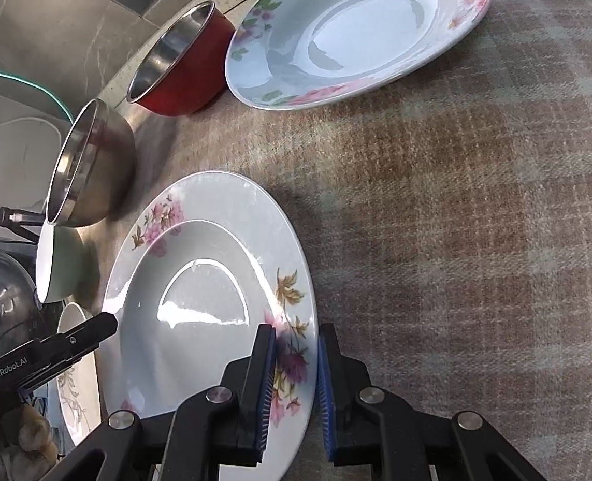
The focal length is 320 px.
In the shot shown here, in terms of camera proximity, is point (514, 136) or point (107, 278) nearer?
point (514, 136)

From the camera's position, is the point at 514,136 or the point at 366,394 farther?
the point at 514,136

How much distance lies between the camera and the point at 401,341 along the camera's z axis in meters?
0.125

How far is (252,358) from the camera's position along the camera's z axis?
0.313ft

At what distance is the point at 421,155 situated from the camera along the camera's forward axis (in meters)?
0.136

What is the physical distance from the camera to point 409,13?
0.151 m

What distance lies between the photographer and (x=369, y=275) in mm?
139

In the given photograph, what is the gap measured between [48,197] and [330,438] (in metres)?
0.397

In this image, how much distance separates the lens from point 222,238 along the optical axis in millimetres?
162

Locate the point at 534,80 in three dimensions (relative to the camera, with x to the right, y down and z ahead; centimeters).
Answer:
(11.5, -7.9, 10.8)

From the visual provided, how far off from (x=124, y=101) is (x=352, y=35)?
506 millimetres

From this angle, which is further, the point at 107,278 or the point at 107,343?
the point at 107,278

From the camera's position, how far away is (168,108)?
0.747 feet

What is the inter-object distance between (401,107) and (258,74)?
91 mm

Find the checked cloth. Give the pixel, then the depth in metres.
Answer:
(526, 228), 0.105 metres

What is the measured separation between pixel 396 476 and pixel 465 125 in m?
0.140

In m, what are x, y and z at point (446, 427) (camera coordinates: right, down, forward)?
(0.039, 0.048, 0.065)

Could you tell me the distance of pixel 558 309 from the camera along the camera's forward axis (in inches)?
3.59
